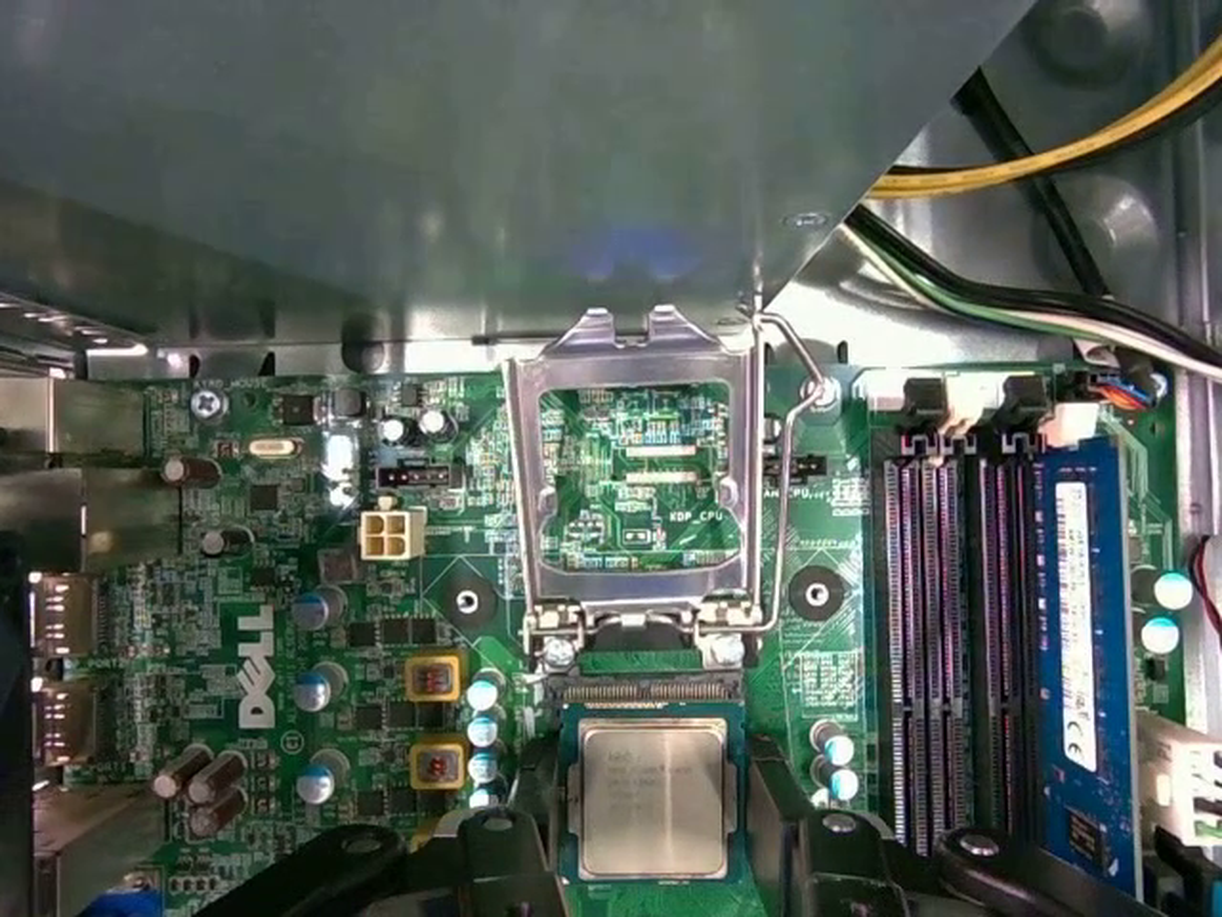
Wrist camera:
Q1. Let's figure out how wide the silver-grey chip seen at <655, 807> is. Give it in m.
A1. 0.031

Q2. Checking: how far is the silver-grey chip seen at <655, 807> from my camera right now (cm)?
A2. 15.0

